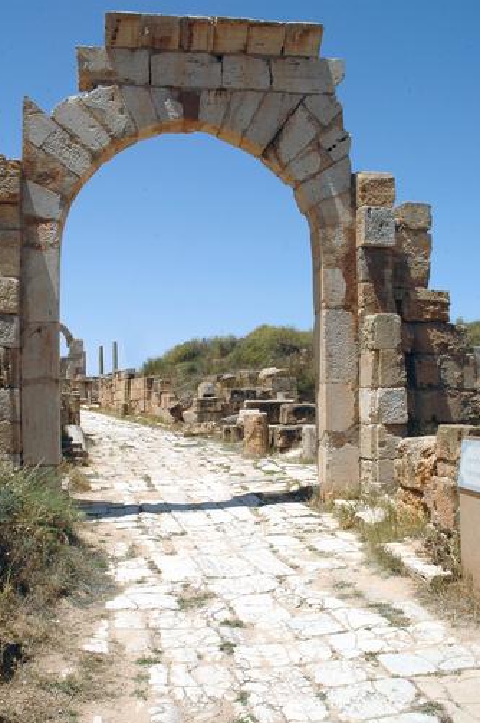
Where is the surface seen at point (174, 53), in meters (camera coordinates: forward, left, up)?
(8.13, 0.72, 3.37)

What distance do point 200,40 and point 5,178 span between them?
8.62ft

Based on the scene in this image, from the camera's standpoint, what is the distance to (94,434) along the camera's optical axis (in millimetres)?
17924

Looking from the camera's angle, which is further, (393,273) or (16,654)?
(393,273)

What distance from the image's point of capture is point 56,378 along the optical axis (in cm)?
784

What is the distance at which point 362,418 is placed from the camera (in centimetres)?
827

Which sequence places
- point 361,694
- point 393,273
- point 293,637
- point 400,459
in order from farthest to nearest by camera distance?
point 393,273, point 400,459, point 293,637, point 361,694

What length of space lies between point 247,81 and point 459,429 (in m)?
4.87

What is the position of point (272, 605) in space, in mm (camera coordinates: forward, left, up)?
(5025, -223, -1685)

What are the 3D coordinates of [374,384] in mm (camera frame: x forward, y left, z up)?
(8056, -1476, -254)

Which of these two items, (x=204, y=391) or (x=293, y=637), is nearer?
(x=293, y=637)

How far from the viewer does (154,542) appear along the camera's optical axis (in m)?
6.77

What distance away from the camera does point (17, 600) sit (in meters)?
4.53

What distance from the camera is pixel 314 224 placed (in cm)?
861

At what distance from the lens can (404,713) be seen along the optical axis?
11.2ft

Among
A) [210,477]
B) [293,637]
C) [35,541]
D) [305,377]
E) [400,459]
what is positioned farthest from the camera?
[305,377]

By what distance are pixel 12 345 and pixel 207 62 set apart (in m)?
3.77

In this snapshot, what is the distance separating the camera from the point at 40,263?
7768mm

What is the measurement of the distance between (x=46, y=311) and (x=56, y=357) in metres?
0.50

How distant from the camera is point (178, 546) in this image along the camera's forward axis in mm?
6625

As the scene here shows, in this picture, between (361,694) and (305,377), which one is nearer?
(361,694)

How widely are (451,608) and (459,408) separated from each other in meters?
4.35

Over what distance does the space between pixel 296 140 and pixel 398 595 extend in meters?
5.32
